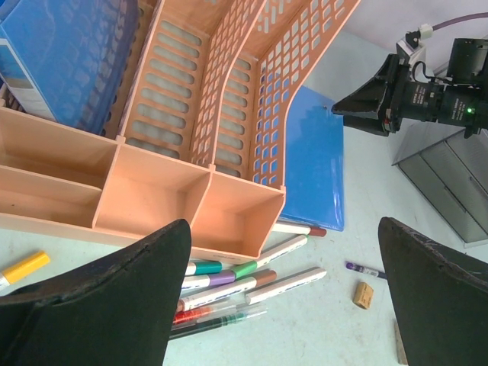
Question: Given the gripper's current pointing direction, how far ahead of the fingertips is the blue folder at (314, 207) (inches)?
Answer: about 7.7 inches

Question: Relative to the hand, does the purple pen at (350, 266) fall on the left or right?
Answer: right

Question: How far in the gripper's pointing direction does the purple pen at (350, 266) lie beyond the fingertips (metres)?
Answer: about 0.131 metres

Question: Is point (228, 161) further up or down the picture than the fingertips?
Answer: up

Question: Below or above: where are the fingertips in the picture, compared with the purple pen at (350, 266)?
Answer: above

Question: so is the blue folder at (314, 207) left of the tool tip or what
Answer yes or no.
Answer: no

